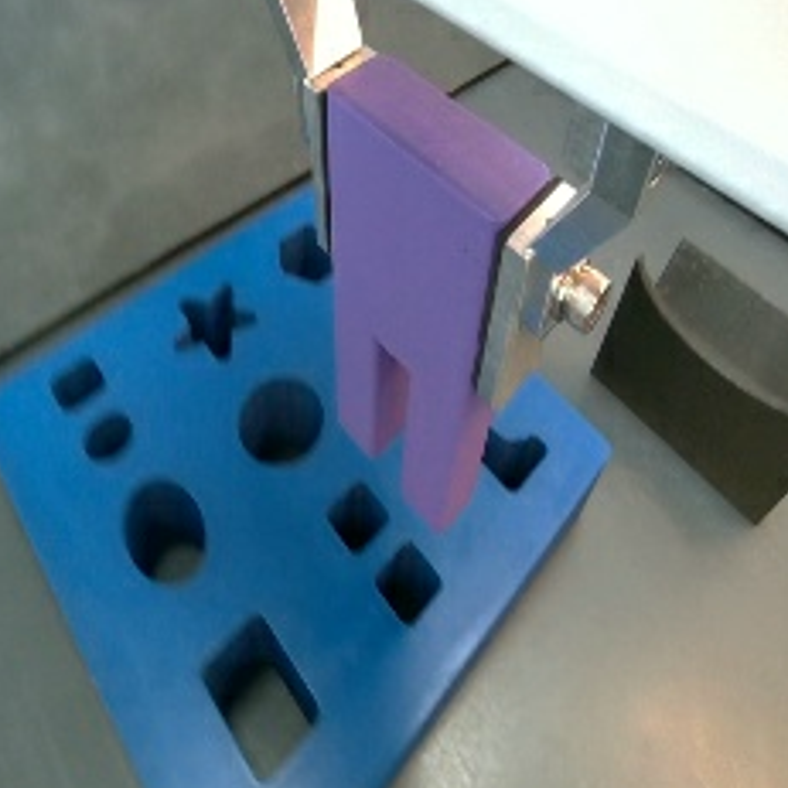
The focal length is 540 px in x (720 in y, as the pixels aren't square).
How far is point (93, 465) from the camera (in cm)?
24.9
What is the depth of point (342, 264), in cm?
15.8
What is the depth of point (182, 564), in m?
0.28
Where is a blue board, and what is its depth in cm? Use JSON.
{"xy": [257, 608], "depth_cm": 22.2}
